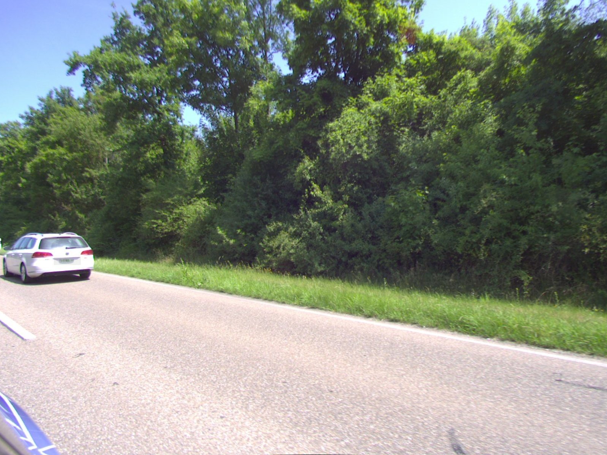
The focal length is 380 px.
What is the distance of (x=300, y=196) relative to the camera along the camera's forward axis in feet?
46.8

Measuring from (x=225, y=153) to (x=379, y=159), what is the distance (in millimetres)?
11271

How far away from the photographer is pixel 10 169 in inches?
1797

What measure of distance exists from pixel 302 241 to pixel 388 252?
2.86m

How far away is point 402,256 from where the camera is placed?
11.2 m

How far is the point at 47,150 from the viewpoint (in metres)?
36.4

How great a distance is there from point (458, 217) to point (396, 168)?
344 centimetres

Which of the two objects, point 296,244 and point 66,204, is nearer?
point 296,244

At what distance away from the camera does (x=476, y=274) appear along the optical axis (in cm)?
936

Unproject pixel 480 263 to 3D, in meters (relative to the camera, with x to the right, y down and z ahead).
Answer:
(4.47, 0.89, 9.42)

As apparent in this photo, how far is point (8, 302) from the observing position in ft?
27.4

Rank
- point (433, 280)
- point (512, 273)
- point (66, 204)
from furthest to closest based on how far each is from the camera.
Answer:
point (66, 204) → point (433, 280) → point (512, 273)

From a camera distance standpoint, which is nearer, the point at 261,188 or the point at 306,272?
the point at 306,272

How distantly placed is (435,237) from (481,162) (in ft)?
7.74

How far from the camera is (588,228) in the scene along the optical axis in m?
7.87

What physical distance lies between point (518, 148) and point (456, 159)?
1635 millimetres

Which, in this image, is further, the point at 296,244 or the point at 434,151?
the point at 434,151

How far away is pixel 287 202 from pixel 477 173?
7.31 m

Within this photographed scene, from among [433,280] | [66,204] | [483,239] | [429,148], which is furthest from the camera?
[66,204]

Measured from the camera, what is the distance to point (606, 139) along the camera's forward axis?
10468 millimetres

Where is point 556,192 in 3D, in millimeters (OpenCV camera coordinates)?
(5849, -795, 8535)

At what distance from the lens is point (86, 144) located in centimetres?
3258

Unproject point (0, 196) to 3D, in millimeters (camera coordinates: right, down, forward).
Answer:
(-40590, -4113, 52283)
